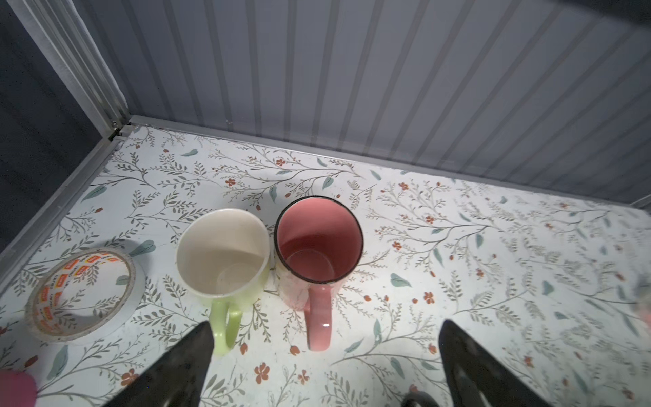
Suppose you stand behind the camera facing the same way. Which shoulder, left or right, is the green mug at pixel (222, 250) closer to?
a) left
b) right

a)

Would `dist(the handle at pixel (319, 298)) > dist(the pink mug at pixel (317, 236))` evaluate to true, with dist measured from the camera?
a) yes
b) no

b)

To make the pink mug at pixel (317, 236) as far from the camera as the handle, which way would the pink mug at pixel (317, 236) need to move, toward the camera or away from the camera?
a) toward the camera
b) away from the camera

a)

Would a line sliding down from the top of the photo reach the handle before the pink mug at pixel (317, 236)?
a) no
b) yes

a)

